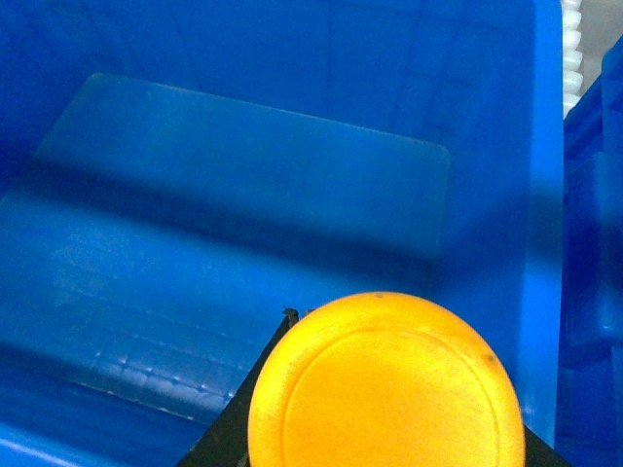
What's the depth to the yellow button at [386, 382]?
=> Somewhere near 6.1 centimetres.
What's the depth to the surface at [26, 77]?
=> Somewhere near 35.6 centimetres.
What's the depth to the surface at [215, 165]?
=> Somewhere near 37.8 centimetres.
